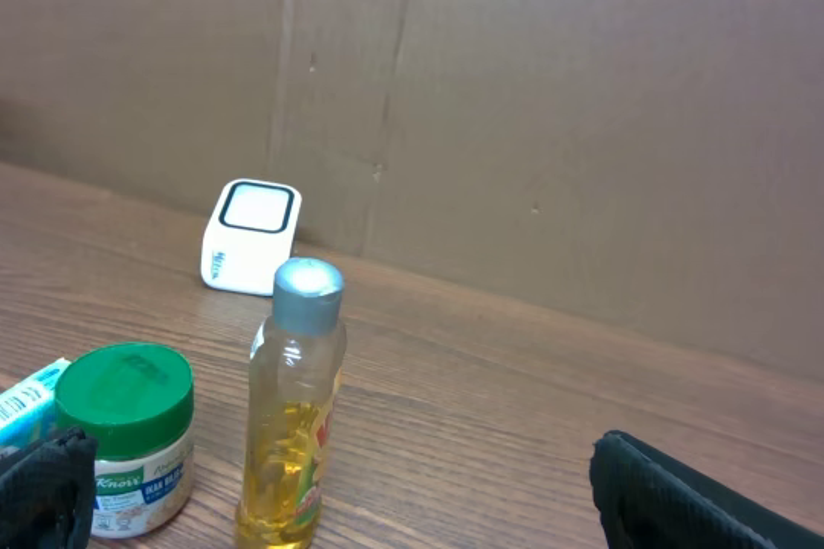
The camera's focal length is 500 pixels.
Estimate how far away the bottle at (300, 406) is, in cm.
23.5
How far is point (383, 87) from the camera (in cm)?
57.8
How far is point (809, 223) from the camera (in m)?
0.502
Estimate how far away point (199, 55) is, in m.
0.634
